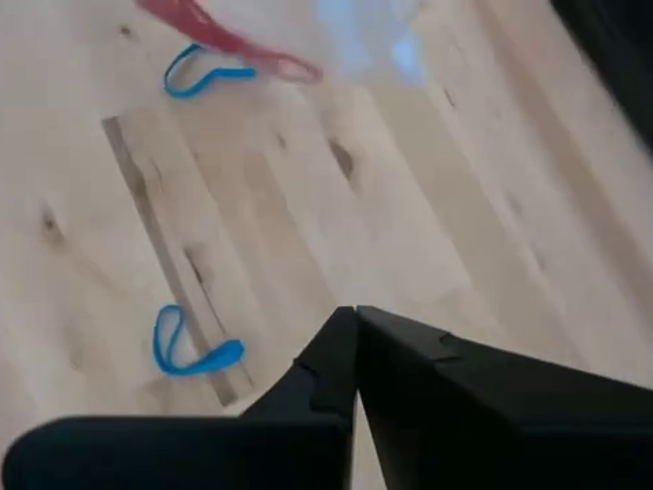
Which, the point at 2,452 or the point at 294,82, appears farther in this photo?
the point at 294,82

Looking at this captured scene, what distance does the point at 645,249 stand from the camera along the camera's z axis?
32.3cm

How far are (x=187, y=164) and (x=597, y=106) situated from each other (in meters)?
0.31

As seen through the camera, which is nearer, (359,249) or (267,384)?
(267,384)

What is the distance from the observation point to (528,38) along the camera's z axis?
0.35 m

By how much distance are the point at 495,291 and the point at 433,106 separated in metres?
0.14

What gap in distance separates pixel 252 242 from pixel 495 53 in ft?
0.78

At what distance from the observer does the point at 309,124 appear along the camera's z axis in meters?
0.30

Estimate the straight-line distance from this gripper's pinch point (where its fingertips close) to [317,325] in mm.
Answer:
164

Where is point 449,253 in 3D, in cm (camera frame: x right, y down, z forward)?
(8.2, 0.6, 29.6)

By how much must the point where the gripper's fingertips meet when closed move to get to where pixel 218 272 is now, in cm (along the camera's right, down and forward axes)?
(-7.3, -0.2, 15.8)

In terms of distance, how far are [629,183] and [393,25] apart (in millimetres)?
212

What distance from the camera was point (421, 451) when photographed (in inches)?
2.55

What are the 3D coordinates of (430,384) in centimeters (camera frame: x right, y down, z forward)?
(1.6, 2.1, 6.8)

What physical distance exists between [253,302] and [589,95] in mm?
302

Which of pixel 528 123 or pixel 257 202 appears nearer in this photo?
pixel 257 202

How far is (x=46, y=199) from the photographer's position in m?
0.26

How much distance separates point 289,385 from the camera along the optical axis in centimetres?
6.5

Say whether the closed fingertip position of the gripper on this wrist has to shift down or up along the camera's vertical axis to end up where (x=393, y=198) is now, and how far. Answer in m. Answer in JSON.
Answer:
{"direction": "up", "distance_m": 0.051}

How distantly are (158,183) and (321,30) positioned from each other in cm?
16.3

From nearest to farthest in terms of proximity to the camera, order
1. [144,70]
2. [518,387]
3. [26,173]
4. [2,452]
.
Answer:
1. [518,387]
2. [2,452]
3. [26,173]
4. [144,70]

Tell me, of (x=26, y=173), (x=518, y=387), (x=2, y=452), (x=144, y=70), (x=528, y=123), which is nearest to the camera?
(x=518, y=387)

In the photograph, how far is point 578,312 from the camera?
30.2 cm

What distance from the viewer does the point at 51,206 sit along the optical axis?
26.0 centimetres

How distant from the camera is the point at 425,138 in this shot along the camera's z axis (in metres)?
0.32

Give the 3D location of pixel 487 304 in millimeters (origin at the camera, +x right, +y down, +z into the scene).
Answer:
(105, 39, 292)

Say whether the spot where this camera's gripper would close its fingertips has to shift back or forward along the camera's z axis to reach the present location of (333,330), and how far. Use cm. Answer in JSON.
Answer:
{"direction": "back", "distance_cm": 2.2}
